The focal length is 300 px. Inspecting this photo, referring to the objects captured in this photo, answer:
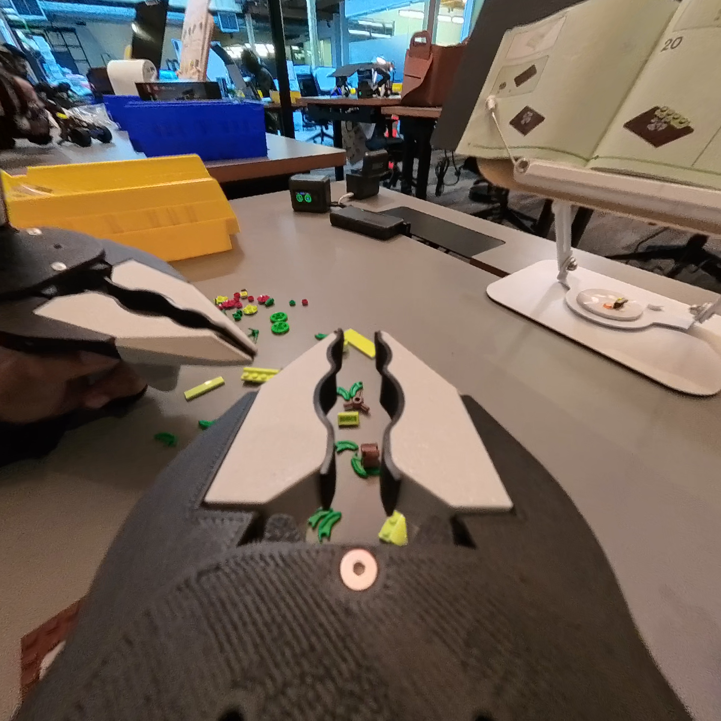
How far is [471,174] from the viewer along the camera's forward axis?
3701mm

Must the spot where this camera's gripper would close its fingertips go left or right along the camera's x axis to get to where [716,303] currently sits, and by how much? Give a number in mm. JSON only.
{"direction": "right", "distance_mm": 326}

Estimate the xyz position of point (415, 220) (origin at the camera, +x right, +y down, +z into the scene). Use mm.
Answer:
(107, -270, 583)

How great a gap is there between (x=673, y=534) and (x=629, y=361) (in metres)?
0.159

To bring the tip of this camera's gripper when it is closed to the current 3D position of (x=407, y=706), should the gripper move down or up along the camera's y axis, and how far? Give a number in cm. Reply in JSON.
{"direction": "down", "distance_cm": 5.7}

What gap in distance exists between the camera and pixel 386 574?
4.9 cm

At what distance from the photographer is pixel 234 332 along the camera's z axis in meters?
0.173

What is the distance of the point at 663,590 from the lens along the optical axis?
0.157 m

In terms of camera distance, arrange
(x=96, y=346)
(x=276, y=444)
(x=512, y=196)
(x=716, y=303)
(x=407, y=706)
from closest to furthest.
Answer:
(x=407, y=706) → (x=276, y=444) → (x=96, y=346) → (x=716, y=303) → (x=512, y=196)

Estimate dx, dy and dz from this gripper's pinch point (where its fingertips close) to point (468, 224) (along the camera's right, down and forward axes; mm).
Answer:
(203, -240, 413)

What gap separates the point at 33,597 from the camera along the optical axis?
0.156 metres

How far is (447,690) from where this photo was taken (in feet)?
0.127

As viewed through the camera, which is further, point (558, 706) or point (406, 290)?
point (406, 290)

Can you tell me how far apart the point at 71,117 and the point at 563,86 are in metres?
1.173

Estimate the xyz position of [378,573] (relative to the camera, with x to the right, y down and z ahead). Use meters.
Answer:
(0.003, 0.035, 0.050)

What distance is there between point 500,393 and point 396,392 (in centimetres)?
19.4

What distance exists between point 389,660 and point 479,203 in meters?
3.503

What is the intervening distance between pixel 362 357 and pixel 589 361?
214 millimetres

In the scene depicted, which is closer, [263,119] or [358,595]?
[358,595]

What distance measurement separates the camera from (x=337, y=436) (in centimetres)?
22.7

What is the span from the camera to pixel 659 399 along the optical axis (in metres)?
0.251

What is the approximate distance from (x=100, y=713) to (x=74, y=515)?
0.704 feet

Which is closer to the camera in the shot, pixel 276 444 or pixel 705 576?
pixel 276 444

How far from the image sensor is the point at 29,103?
0.735m

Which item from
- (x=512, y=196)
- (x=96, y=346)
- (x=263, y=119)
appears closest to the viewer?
(x=96, y=346)

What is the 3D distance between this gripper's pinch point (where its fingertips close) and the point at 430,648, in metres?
0.124

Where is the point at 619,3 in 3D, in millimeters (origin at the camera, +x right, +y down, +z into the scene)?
(186, -256, 217)
